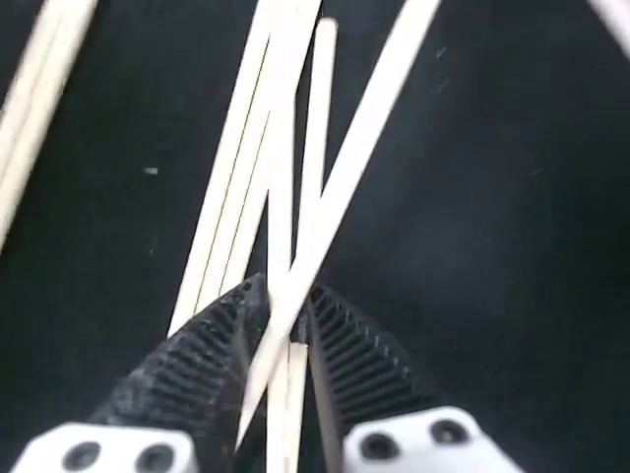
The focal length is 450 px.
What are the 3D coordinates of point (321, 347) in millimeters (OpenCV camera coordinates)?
(3, 28, 107)

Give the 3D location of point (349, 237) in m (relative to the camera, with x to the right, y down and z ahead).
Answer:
(0.013, 0.002, 0.145)

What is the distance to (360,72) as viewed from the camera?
0.14 m

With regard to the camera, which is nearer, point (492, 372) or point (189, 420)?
point (189, 420)

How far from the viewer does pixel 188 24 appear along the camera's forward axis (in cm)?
13.9

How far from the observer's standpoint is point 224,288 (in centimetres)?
14.7

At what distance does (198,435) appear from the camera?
7.8cm

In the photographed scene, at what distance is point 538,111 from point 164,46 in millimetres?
119

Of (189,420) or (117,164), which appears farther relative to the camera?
(117,164)

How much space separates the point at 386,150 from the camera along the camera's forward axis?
0.467 feet

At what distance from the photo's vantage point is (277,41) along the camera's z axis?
0.14 m

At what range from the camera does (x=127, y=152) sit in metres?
0.14

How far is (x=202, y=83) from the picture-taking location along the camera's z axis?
14.0 cm

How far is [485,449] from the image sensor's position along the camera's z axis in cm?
7.2

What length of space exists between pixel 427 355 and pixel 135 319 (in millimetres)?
97

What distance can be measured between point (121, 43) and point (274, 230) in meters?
0.07

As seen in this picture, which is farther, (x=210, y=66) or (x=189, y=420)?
(x=210, y=66)

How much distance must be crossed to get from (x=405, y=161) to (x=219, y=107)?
0.201ft

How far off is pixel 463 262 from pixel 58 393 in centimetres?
14.1

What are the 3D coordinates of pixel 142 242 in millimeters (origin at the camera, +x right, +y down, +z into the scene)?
(-54, 4, 145)
